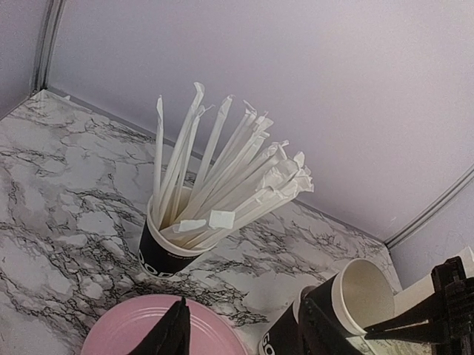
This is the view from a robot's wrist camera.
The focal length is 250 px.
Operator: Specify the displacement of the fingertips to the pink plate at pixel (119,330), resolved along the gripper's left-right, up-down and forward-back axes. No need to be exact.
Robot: 5 inches to the left, 6 inches down, 3 inches forward.
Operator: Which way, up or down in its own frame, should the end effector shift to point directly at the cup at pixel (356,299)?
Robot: Down.
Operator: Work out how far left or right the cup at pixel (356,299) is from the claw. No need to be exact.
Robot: 5 inches to the right.
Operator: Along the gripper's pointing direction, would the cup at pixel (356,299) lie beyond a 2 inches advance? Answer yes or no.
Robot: Yes.
